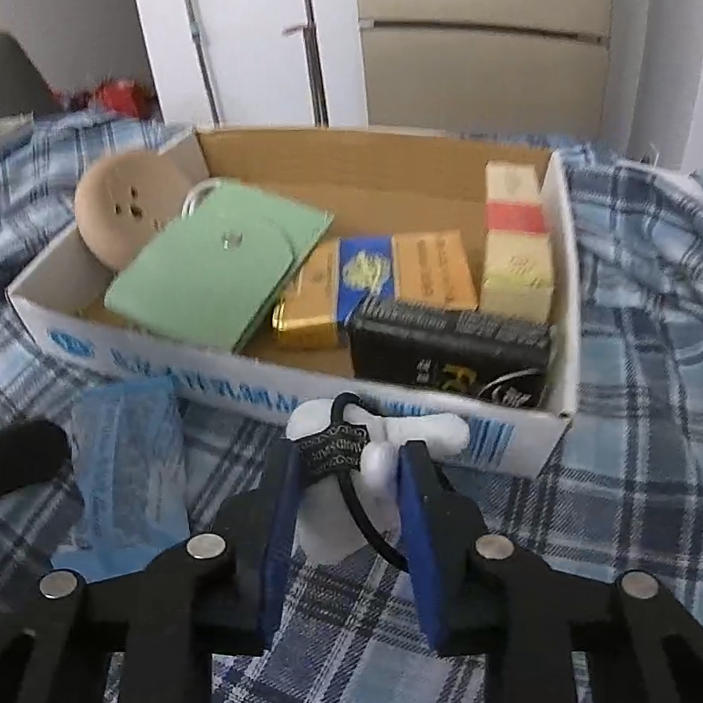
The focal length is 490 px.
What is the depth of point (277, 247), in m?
0.223
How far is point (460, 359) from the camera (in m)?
0.144
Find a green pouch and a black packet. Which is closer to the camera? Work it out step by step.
Green pouch: at (212, 275), depth ~ 21.1 cm
Black packet: at (478, 354), depth ~ 14.1 cm
Compare the depths: 14.1 < 21.1
Closer to the camera: black packet
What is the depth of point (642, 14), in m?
1.028
